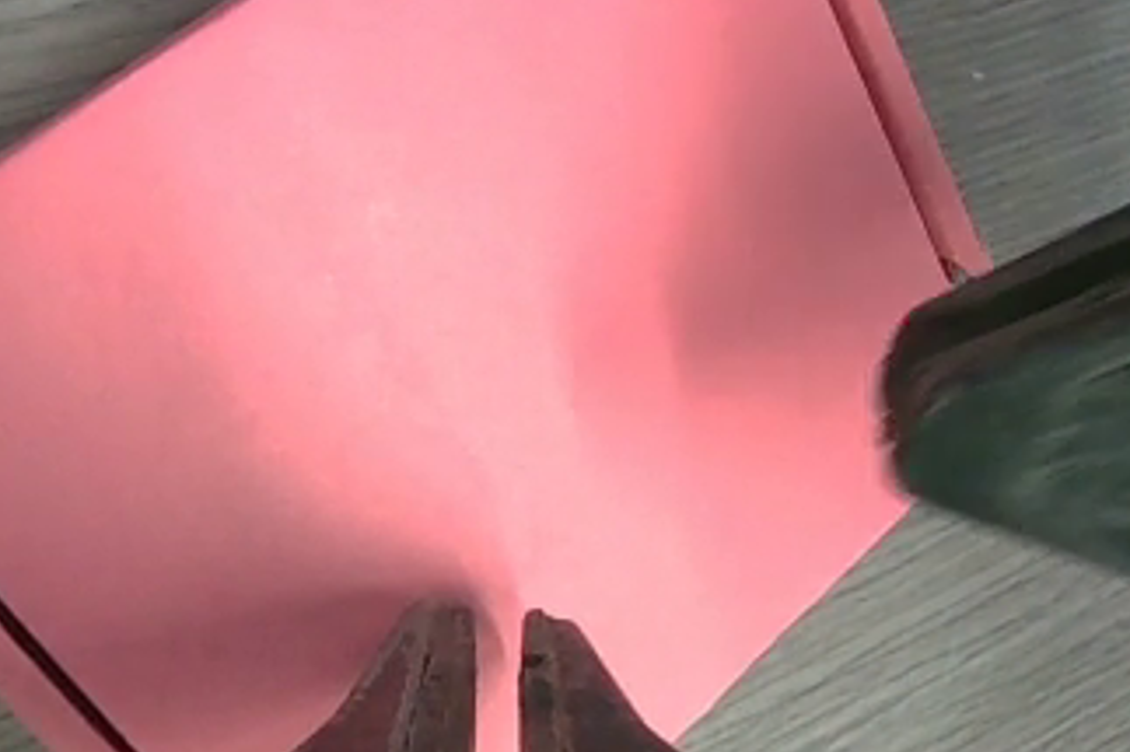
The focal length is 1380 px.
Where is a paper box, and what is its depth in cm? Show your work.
Location: (484, 271)
Edges: (4, 697), (911, 89)
Span in the image = √((911 - 4)² + (697 - 89)²) = 1092 px
Physical span ≈ 12.6 cm
Depth = focal length · physical span / span in the image = 1380 · 12.6 / 1092 = 15.9 cm
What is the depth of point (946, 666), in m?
0.23
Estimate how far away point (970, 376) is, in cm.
13.0
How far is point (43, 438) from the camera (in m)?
0.13
